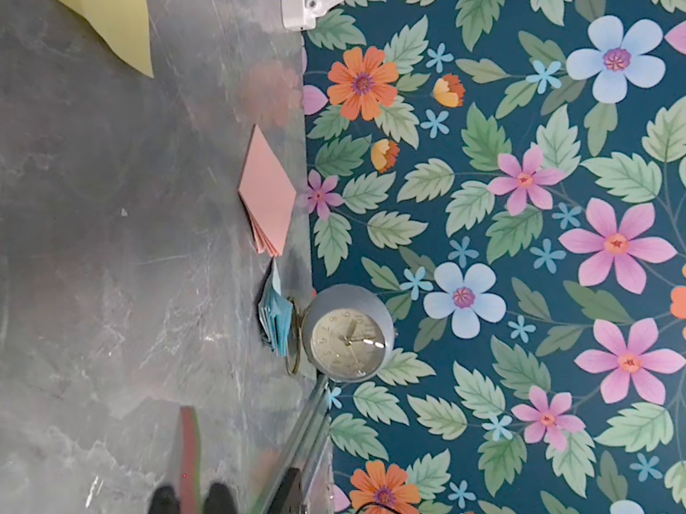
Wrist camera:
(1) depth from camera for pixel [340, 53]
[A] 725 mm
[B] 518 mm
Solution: [A] 725 mm
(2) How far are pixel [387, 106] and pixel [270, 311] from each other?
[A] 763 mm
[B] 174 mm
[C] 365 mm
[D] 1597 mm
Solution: [C] 365 mm
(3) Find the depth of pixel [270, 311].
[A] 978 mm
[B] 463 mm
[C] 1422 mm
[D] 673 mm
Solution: [B] 463 mm
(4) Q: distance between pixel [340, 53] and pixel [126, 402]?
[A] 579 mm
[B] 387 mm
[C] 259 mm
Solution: [A] 579 mm
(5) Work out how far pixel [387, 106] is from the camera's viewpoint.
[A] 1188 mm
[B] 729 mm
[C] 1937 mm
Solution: [B] 729 mm
